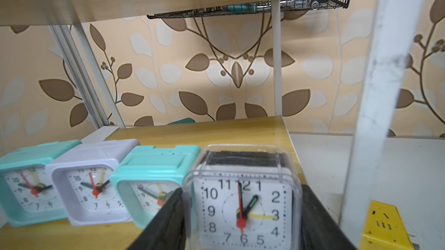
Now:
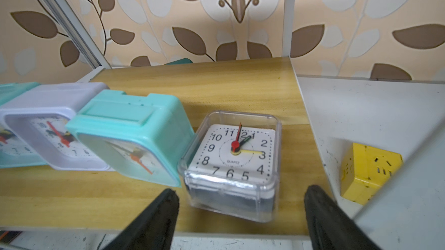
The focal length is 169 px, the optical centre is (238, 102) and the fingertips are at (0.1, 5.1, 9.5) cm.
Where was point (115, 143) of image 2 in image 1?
[145, 189]
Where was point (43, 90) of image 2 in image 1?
[86, 147]
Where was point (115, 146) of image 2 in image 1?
[145, 192]
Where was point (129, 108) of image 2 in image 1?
[163, 157]
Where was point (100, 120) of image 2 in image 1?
[142, 167]
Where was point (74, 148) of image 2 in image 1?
[97, 201]
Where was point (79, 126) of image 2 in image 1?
[122, 174]
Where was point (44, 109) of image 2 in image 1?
[92, 161]
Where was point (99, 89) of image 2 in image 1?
[133, 145]
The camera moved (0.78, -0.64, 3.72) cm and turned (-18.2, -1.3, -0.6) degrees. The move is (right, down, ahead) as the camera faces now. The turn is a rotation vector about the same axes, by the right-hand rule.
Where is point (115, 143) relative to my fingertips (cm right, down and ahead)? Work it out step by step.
In image 1: (145, 189)
Lens distortion: small
With the camera's turn undone = (145, 189) rotated by (18.2, 1.3, 0.6) degrees = (158, 127)
Parallax in x = 158 - 115 = 43 px
Pixels from centre = 158 - 238 = -80 px
Depth = (focal length * move right - pixels from centre * move ahead) / parallax = (169 * 0.78 - (-80) * 3.72) / 43 = (131.82 - (-297.6)) / 43 = 429.42 / 43 = 10.0 cm
Right of the camera ≈ -7.4 cm
Down from the camera ≈ 2.3 cm
Offset = (right, down, depth) - fingertips = (-7.4, 2.3, 10.0) - (0.1, 5.1, 9.5) = (-7.5, -2.8, 0.5) cm
Is that point where the fingertips would close? no
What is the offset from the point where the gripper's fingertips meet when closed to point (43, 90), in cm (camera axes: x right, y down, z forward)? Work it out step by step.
In image 1: (86, 147)
Lens distortion: small
With the camera's turn undone = (86, 147) rotated by (18.2, 1.3, 0.6) degrees = (97, 90)
Parallax in x = 97 - 43 = 54 px
Pixels from centre = 97 - 238 = -141 px
Depth = (focal length * move right - pixels from centre * move ahead) / parallax = (169 * 0.78 - (-141) * 3.72) / 54 = (131.82 - (-524.52)) / 54 = 656.34 / 54 = 12.2 cm
Right of the camera = (x - centre x) * depth / focal length = (43 - 238) * 12.2 / 169 = -14.1 cm
Down from the camera = (y - centre y) * depth / focal length = (90 - 102) * 12.2 / 169 = -0.9 cm
Offset = (right, down, depth) - fingertips = (-14.1, -0.9, 12.2) - (0.1, 5.1, 9.5) = (-14.2, -6.0, 2.7) cm
Is that point where the fingertips would close? no
